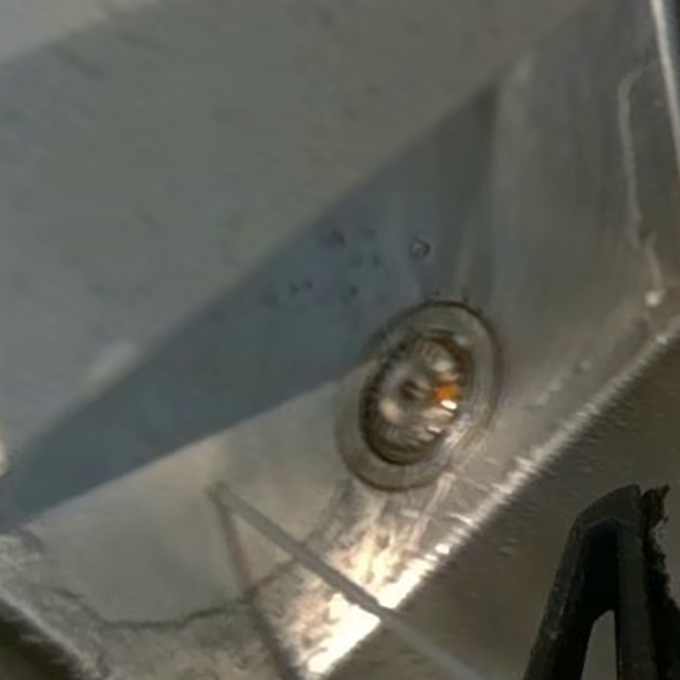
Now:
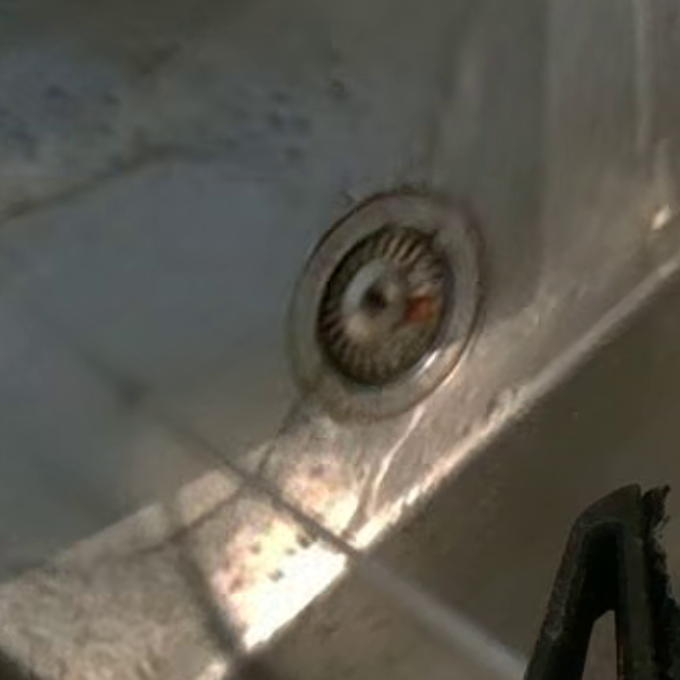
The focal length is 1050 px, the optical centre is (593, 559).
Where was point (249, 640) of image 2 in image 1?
[310, 676]
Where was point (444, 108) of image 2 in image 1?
[461, 235]
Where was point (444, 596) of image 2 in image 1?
[472, 634]
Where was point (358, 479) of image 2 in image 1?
[397, 537]
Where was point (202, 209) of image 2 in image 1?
[267, 339]
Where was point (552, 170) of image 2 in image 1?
[555, 270]
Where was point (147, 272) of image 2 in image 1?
[225, 392]
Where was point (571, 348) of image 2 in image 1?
[578, 413]
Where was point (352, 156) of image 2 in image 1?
[385, 284]
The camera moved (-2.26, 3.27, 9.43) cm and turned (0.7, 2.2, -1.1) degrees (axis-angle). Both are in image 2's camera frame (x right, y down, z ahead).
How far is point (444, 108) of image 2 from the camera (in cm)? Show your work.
Match in image 1: (461, 235)
Lens distortion: small
Without the rotation = (461, 235) rotated by (-0.7, -2.2, 1.1) degrees = (427, 244)
Parallax in y = 244 − 108 = 136 px
Pixels from centre = 244 − 559 = -315 px
Depth = (focal length × move down − pixels from centre × move ahead) ÷ parallax = (1050 × 3.27 − (-315) × 9.43) ÷ 136 = (3433.5 − (-2970.45)) ÷ 136 = 6403.95 ÷ 136 = 47.1 cm
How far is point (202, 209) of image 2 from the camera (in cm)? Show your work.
Match in image 1: (267, 339)
Lens distortion: small
Without the rotation = (267, 339) rotated by (-0.7, -2.2, 1.1) degrees = (227, 343)
Parallax in y = 343 − 209 = 134 px
Pixels from centre = 343 − 559 = -216 px
Depth = (focal length × move down − pixels from centre × move ahead) ÷ parallax = (1050 × 3.27 − (-216) × 9.43) ÷ 134 = (3433.5 − (-2036.88)) ÷ 134 = 5470.38 ÷ 134 = 40.8 cm
